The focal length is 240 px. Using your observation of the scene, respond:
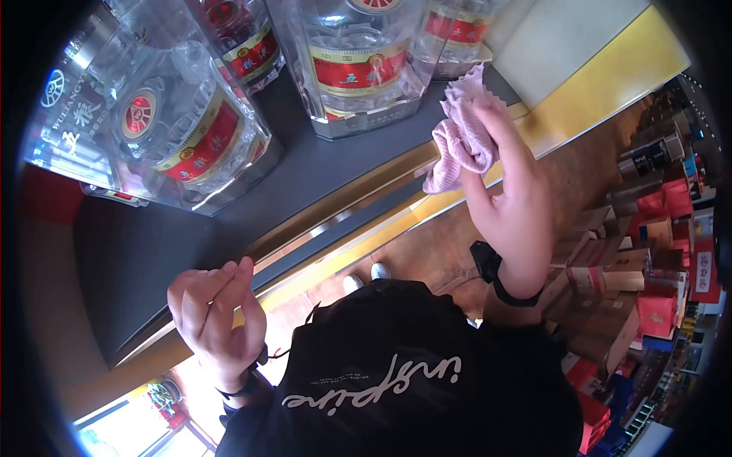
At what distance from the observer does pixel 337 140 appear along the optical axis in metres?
0.203

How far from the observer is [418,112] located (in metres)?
0.212

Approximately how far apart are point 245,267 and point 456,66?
11.24 inches

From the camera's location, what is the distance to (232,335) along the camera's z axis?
0.160 meters

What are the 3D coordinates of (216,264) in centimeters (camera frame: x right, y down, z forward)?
(-14.7, 3.4, 18.1)

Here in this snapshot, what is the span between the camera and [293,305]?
1.420 meters

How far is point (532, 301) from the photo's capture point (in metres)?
0.242

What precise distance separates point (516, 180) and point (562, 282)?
162.2 centimetres

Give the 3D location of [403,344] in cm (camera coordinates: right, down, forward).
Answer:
(3.5, 14.3, 26.5)

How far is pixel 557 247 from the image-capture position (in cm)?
181.6

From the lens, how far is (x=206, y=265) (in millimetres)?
179

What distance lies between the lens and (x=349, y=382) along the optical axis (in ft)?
0.749

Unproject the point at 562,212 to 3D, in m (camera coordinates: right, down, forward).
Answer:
(1.773, -0.156, 1.700)

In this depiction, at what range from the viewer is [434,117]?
0.211 meters
